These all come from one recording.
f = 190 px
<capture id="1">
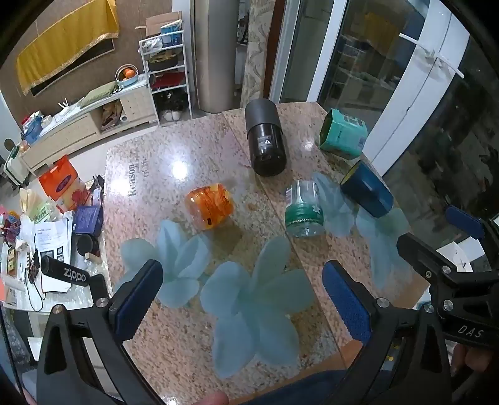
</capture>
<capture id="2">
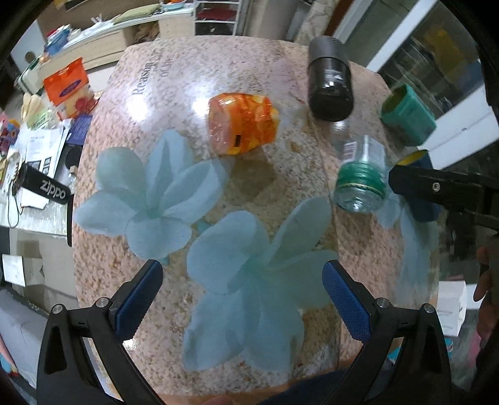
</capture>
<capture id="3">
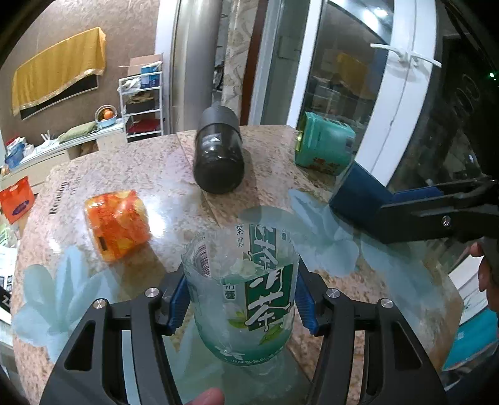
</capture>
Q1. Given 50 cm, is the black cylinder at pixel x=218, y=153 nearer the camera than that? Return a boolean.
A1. True

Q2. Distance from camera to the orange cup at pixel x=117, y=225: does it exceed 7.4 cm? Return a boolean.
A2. True

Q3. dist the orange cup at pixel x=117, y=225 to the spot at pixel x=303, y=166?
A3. Roughly 31.6 cm.

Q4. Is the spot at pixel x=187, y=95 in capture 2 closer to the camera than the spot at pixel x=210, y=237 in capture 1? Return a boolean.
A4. True

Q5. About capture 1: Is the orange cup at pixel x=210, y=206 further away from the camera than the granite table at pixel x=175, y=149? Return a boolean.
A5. False

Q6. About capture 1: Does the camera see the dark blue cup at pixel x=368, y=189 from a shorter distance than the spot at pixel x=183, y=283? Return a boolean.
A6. False

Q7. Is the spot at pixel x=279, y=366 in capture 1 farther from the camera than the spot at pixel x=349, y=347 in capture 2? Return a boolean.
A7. True

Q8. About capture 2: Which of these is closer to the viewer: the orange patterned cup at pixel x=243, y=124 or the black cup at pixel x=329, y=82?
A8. The orange patterned cup.

